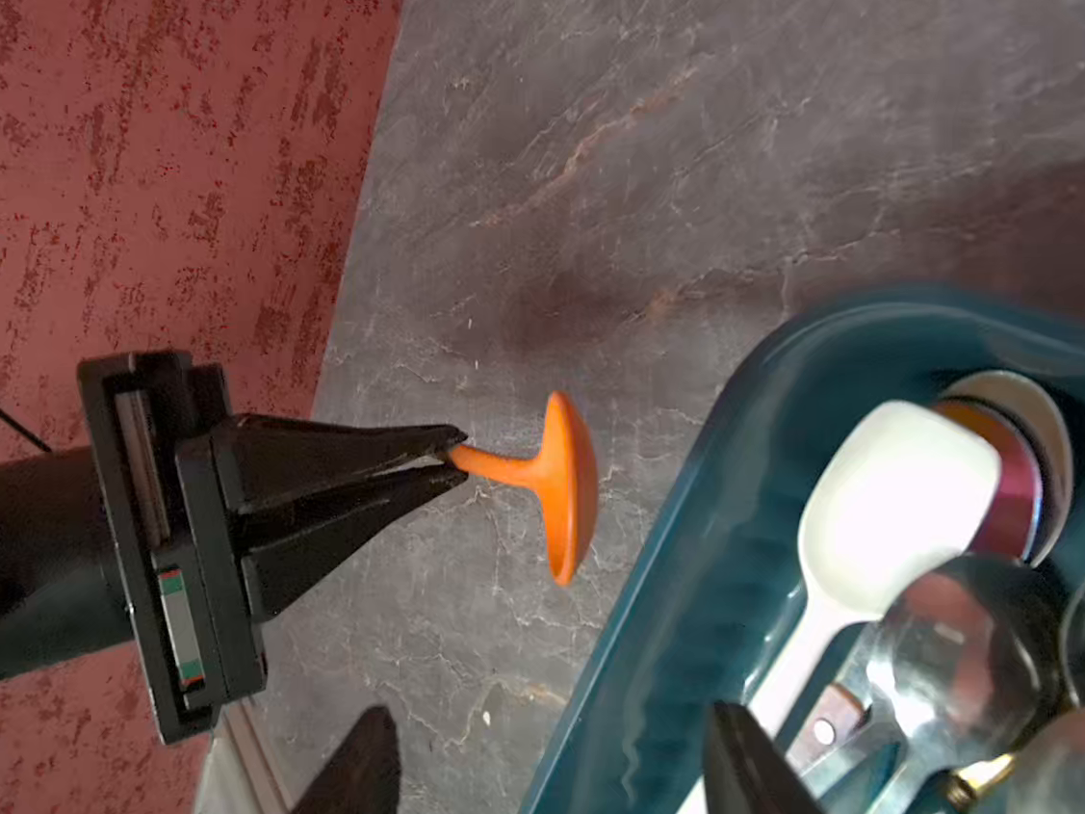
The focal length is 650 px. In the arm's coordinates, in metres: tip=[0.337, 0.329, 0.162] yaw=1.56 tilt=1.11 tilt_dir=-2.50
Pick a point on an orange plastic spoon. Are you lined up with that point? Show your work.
Orange plastic spoon: at (563, 472)
Where the gripper would land, going straight down: (912, 695)
Gap right in the picture ≈ -0.039 m
Gap up in the picture ≈ 0.049 m
Picture right, in the arm's axes = (cos(yaw), sin(yaw)) = (cos(1.56), sin(1.56)) = (0.011, 1.000)
Picture up, in the arm's axes = (-sin(yaw), cos(yaw)) = (-1.000, 0.011)
Move = gap right · picture right + gap up · picture up = -0.039 · (0.011, 1.000) + 0.049 · (-1.000, 0.011) = (-0.049, -0.038) m
Target = tip + move = (0.337, 0.329) + (-0.049, -0.038) = (0.288, 0.291) m
Length of the move = √((-0.049)² + (-0.038)²) = 0.062 m
Lined up (within 0.02 m)? 0.062 ≥ 0.02, so no
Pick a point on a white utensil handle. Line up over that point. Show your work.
White utensil handle: at (820, 620)
Where the gripper would land, going straight down: (912, 695)
Gap right in the picture ≈ -0.027 m
Gap up in the picture ≈ 0.017 m
Picture right, in the arm's axes = (cos(yaw), sin(yaw)) = (cos(1.56), sin(1.56)) = (0.011, 1.000)
Picture up, in the arm's axes = (-sin(yaw), cos(yaw)) = (-1.000, 0.011)
Move = gap right · picture right + gap up · picture up = -0.027 · (0.011, 1.000) + 0.017 · (-1.000, 0.011) = (-0.017, -0.027) m
Target = tip + move = (0.337, 0.329) + (-0.017, -0.027) = (0.320, 0.302) m
Length of the move = √((-0.017)² + (-0.027)²) = 0.032 m
Lined up before the move (within 0.02 m)? 0.032 ≥ 0.02, so no
